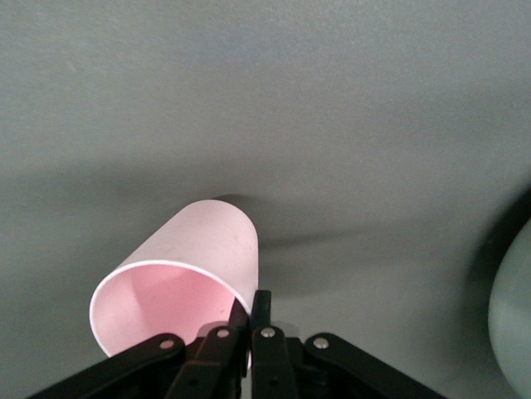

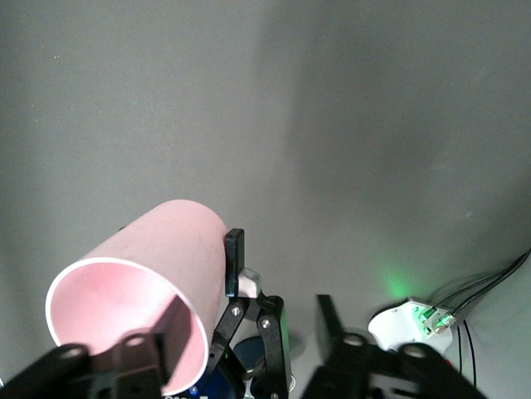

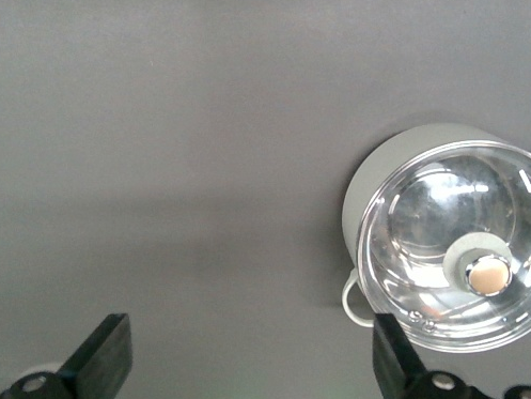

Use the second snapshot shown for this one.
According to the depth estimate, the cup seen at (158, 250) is 155 mm from the camera.
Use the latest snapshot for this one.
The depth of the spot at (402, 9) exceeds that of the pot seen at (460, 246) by 85 mm.
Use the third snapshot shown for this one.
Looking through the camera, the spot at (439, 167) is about 514 mm away.
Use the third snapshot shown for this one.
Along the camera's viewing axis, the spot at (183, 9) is 515 mm out.
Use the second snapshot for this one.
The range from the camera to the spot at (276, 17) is 404 mm.
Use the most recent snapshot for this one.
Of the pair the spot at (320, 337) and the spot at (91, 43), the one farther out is the spot at (320, 337).
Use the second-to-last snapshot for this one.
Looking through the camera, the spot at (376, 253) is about 660 mm away.
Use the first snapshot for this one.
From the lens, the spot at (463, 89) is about 202 mm away.
